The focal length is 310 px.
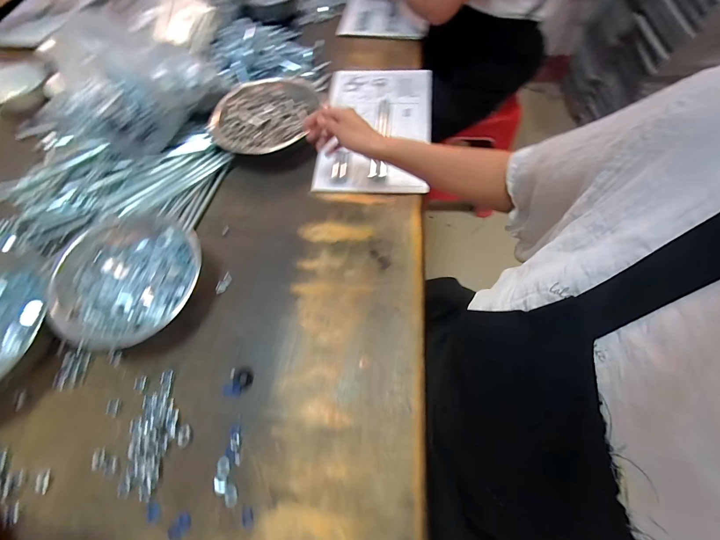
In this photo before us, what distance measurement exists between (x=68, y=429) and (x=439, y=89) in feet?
3.69

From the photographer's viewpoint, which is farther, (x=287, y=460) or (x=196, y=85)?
(x=196, y=85)

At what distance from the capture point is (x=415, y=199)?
59.5 cm

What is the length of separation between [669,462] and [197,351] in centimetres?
51.4

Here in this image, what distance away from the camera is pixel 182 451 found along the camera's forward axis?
0.42 m

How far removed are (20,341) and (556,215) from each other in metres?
0.77

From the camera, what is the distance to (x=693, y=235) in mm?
171

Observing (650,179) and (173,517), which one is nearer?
(650,179)

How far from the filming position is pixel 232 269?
1.779 ft

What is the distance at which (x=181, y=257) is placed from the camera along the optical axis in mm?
521

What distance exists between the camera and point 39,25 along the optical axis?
82.7cm

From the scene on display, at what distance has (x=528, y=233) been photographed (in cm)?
40.9

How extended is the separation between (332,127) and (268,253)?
0.795 feet

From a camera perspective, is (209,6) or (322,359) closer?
(322,359)

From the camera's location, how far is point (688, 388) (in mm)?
156

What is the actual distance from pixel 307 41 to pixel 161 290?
0.77m

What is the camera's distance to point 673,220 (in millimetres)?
181

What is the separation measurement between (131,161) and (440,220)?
3.770 feet

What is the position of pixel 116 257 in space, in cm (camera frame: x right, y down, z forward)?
(-40.6, -2.1, 51.9)

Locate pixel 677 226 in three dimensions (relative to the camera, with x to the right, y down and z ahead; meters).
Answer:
(0.181, -0.025, 0.178)

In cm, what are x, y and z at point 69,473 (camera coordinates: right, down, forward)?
(-38.1, 26.7, 40.9)

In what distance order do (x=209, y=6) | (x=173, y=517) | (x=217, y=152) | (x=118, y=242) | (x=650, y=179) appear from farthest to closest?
(x=209, y=6) → (x=217, y=152) → (x=118, y=242) → (x=173, y=517) → (x=650, y=179)

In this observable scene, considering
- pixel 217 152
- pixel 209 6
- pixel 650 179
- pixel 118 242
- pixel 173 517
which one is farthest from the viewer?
pixel 209 6
